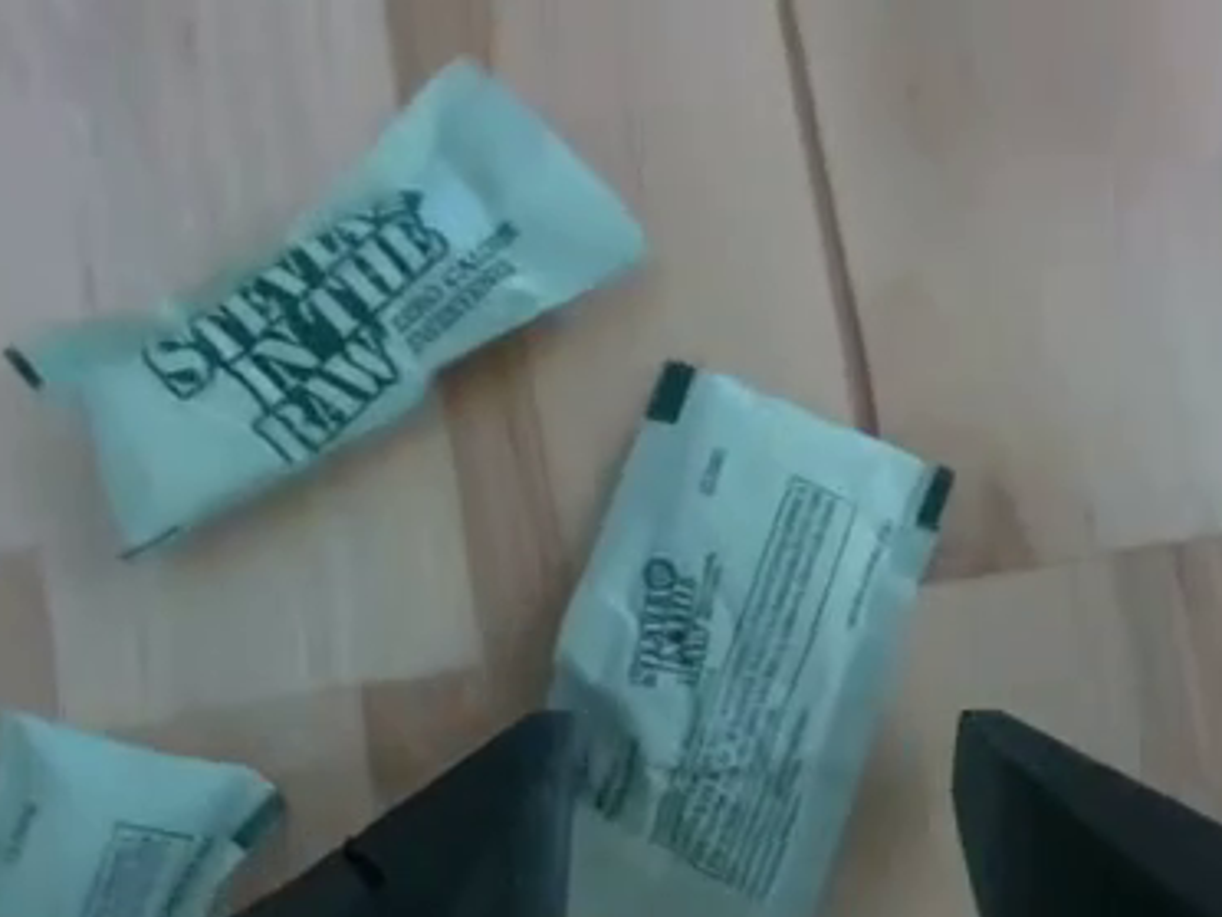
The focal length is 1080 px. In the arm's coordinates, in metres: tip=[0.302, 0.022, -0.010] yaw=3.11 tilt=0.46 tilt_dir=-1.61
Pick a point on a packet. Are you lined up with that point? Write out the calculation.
Packet: at (734, 626)
Going straight down, the gripper lands at: (791, 768)
Gap right in the picture ≈ -0.006 m
Gap up in the picture ≈ 0.015 m
Picture right, in the arm's axes = (cos(yaw), sin(yaw)) = (cos(3.11), sin(3.11)) = (-1.000, 0.032)
Picture up, in the arm's axes = (-sin(yaw), cos(yaw)) = (-0.032, -1.000)
Move = gap right × picture right + gap up × picture up = -0.006 × (-1.000, 0.032) + 0.015 × (-0.032, -1.000) = (0.006, -0.015) m
Goal = tip + move = (0.302, 0.022) + (0.006, -0.015) = (0.308, 0.007) m
Length of the move = √(0.006² + (-0.015)²) = 0.016 m
Lined up (within 0.02 m)? 0.016 < 0.02, so yes
